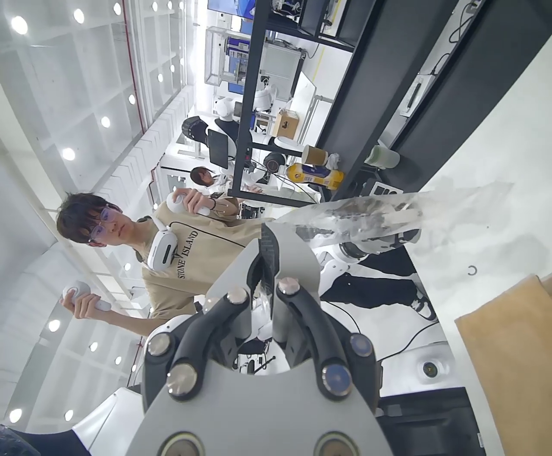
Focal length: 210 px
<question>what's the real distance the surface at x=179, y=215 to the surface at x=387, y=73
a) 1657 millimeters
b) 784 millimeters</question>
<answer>b</answer>
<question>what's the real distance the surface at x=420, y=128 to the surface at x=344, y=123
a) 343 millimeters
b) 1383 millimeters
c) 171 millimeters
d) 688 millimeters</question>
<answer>a</answer>
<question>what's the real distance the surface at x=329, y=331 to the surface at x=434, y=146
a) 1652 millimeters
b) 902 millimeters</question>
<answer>b</answer>
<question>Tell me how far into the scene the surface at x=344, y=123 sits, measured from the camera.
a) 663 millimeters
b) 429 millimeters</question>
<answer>a</answer>
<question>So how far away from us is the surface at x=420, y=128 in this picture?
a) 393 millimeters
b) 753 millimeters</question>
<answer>b</answer>
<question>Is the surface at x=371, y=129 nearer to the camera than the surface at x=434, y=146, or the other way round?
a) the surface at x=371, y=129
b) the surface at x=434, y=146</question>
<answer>a</answer>
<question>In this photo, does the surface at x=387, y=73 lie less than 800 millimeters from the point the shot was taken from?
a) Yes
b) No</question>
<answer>a</answer>
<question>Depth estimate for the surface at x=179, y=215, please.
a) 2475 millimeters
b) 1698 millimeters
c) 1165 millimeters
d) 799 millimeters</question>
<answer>d</answer>
